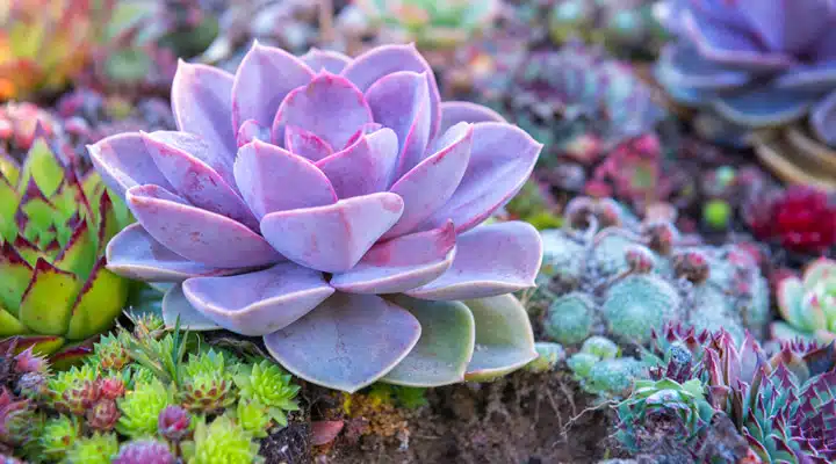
Estimate the green succulent leaf at pixel (435, 343)'s real width, not how big it looks in the image. Reply in plain English.
I'd put it at 3.1 cm.
Please estimate how far the green succulent leaf at pixel (435, 343) lies from the pale lavender leaf at pixel (346, 341). Reply in plain English.
Around 3.0 cm, point to point.
Guess how far the pale lavender leaf at pixel (346, 341) is from the lens. Reply in plain English.
The pale lavender leaf at pixel (346, 341) sits about 37.1 cm away.
